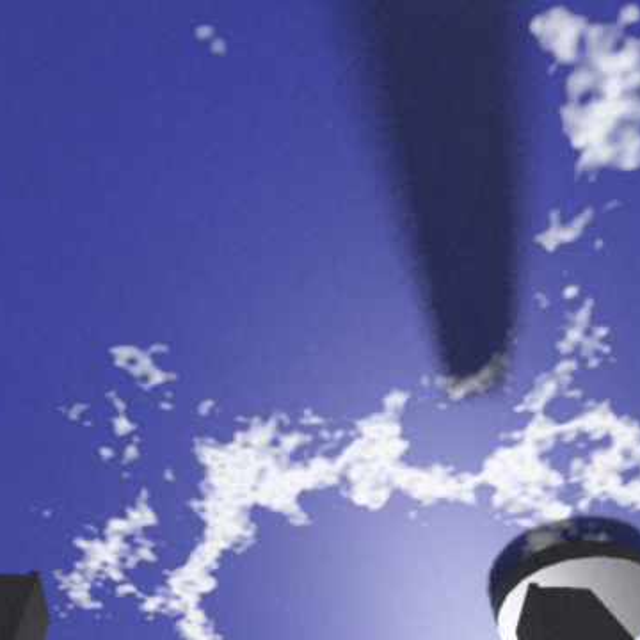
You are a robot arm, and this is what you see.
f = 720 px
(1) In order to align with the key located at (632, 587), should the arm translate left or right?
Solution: right
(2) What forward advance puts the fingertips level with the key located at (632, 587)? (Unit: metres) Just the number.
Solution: 0.015
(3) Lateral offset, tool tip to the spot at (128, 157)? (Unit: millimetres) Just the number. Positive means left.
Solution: 18
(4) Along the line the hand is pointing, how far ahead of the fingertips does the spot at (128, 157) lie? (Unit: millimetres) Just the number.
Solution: 14
